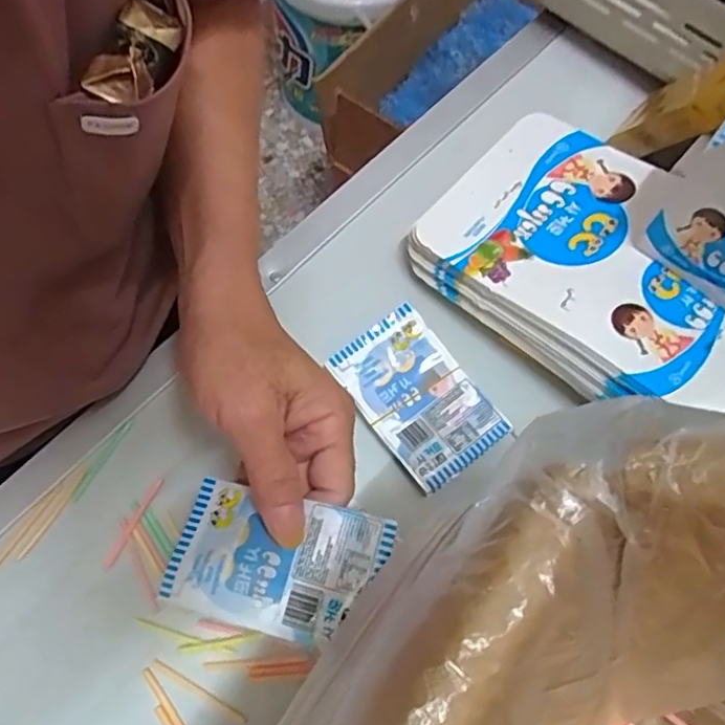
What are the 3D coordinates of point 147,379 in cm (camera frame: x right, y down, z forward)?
(-14.1, 1.3, 39.9)

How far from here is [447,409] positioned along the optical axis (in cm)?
39.1

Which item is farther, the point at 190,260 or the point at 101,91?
the point at 190,260

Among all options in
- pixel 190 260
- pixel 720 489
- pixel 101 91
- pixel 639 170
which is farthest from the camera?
pixel 639 170

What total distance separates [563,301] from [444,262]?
0.07m

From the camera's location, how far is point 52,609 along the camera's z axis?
0.34 m

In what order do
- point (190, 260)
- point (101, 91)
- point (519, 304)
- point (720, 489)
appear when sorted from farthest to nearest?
point (519, 304) > point (190, 260) > point (101, 91) > point (720, 489)

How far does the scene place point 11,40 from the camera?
20.1cm

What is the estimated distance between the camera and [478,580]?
0.15 metres

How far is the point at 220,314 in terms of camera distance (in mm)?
289

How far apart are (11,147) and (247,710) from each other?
290mm

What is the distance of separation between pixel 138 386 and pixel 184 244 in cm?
11.9

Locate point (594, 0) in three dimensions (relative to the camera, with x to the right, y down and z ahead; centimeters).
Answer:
(16.3, -25.1, 48.5)

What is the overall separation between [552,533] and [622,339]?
238 millimetres

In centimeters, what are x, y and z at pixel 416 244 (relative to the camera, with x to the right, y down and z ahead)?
(3.4, -7.2, 41.4)

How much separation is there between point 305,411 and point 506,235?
0.19 meters

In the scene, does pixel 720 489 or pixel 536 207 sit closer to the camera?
pixel 720 489

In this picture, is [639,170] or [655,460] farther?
[639,170]

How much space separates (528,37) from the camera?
0.54 metres

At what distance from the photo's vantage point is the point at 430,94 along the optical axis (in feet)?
3.34

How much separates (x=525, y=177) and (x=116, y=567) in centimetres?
35.4

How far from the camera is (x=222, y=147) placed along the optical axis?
1.080 ft

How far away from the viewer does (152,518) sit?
1.173ft
